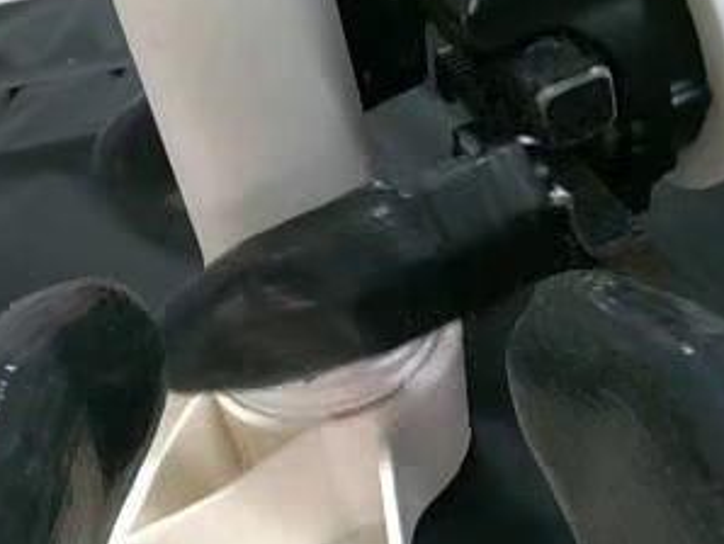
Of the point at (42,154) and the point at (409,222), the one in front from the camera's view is the point at (409,222).
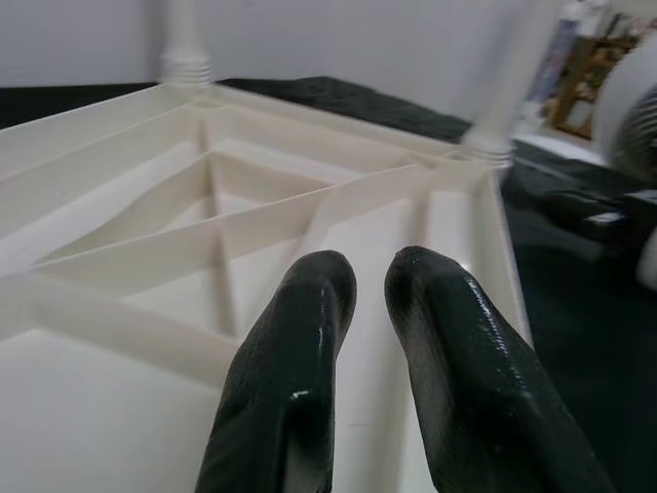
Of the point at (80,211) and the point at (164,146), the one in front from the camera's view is the point at (80,211).
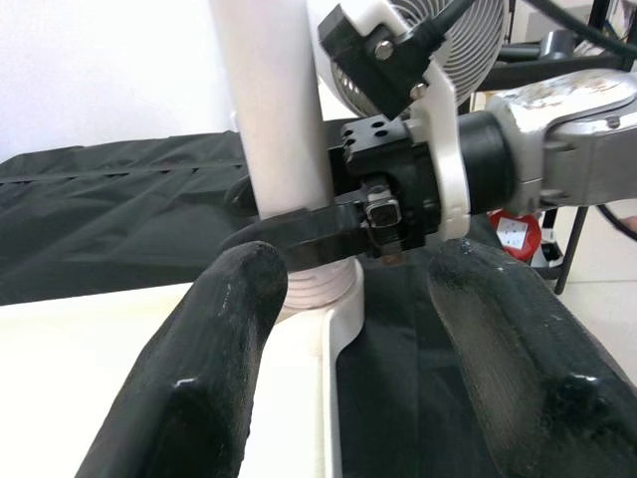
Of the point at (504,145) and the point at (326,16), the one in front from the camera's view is the point at (326,16).
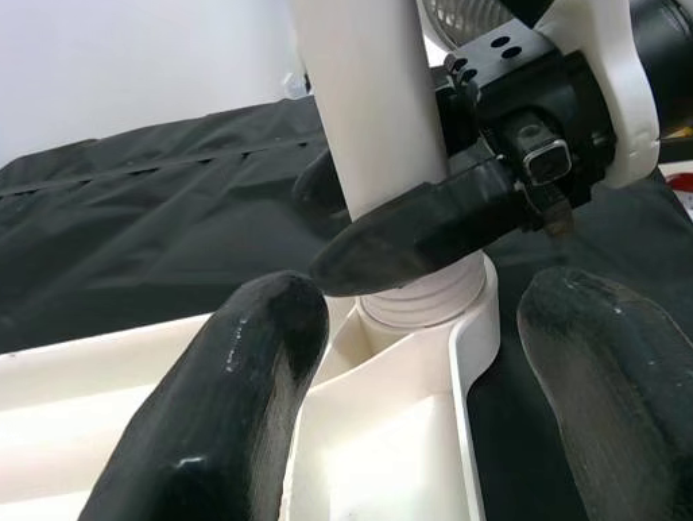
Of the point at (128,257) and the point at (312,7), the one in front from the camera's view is the point at (312,7).
